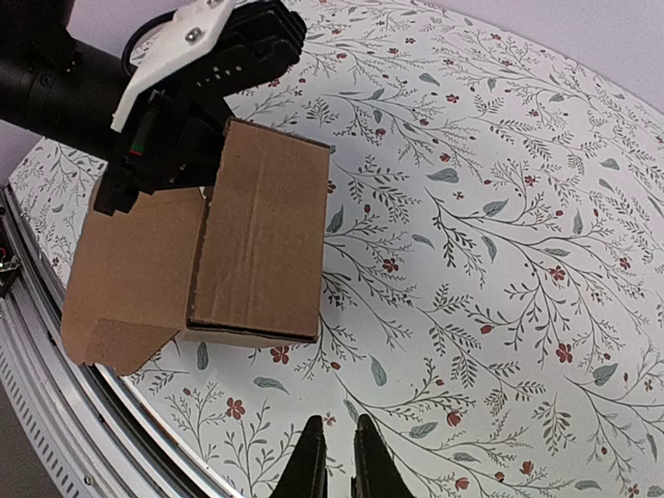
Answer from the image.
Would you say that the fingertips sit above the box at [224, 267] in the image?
No
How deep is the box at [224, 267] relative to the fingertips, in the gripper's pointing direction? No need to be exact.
About 71 mm
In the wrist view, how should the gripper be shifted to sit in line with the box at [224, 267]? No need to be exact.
Left 49 mm, up 15 mm
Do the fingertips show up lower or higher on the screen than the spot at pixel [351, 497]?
Higher
